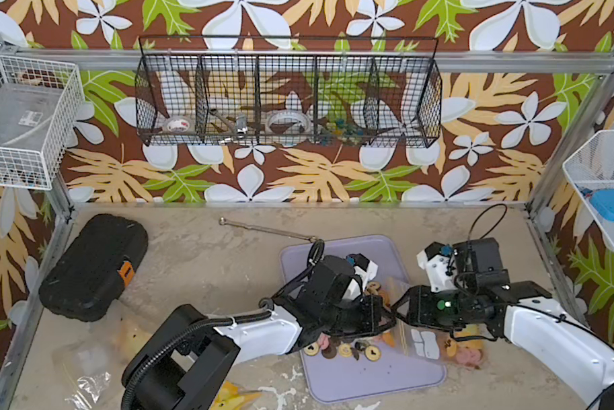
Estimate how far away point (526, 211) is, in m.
1.251
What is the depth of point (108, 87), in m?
1.016
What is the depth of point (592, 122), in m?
1.049
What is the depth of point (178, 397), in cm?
54.3
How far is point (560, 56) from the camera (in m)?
0.960
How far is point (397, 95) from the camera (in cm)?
99.9
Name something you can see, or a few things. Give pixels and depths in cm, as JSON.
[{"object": "ziploc bag with yellow cookies", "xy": [78, 362], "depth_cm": 93.5}, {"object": "blue object in basket", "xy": [610, 204], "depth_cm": 86.5}, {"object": "black hard case", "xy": [99, 262], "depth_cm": 103.8}, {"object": "black wire basket", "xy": [358, 91], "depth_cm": 98.8}, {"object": "white wire basket", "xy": [8, 121], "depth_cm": 87.0}]
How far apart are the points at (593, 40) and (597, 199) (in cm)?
31.6
